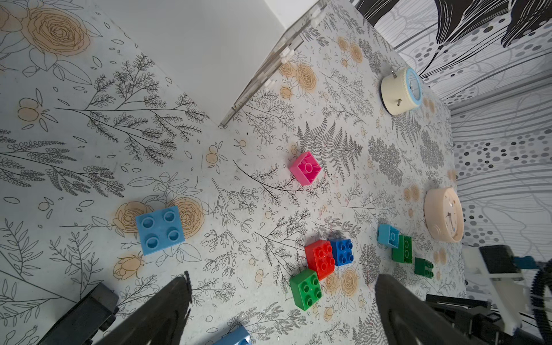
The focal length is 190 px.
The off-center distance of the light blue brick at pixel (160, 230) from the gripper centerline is 4 in left.
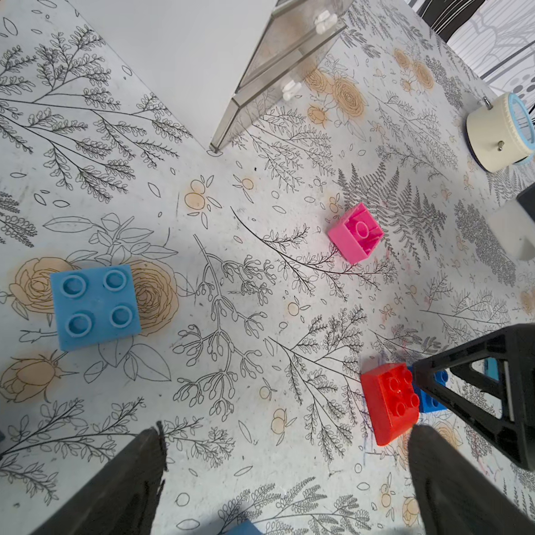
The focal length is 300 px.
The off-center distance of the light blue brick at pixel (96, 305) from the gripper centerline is 3 in left.
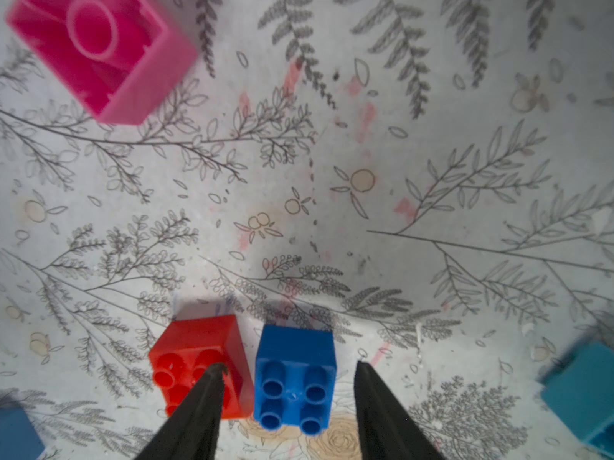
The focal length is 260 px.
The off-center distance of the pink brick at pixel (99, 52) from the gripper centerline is 2 in left.
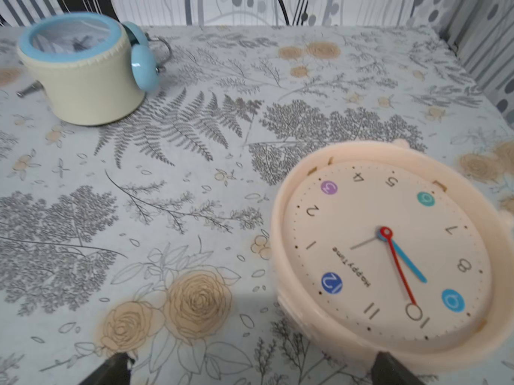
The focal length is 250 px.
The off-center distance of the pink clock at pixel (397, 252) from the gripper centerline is 3 in right.
